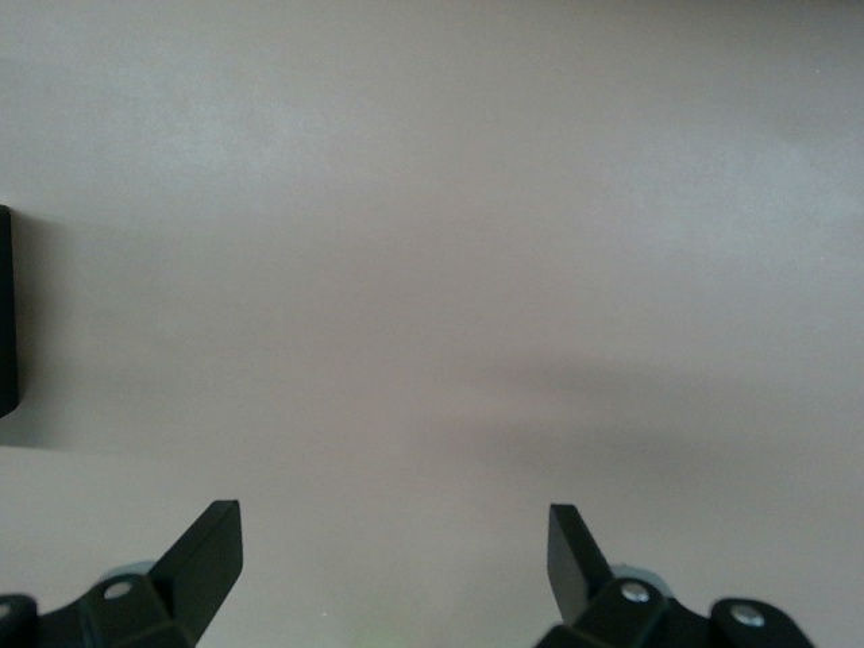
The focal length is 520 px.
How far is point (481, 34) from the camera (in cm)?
52.2
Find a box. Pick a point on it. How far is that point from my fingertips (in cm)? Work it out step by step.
Where the fingertips would meet: at (401, 516), depth ≈ 16.4 cm
Box: at (4, 311), depth ≈ 53.3 cm
Ahead = object depth - fingertip depth = 53.3 - 16.4 = 36.9 cm
Right of the fingertips ≈ -43.3 cm
Down from the fingertips ≈ -7.5 cm
Distance = sqrt(ahead^2 + right^2 + down^2) = sqrt(36.9^2 + (-43.3)^2 + (-7.5)^2) = 57.4 cm
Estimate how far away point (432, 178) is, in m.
0.544
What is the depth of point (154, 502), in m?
0.592
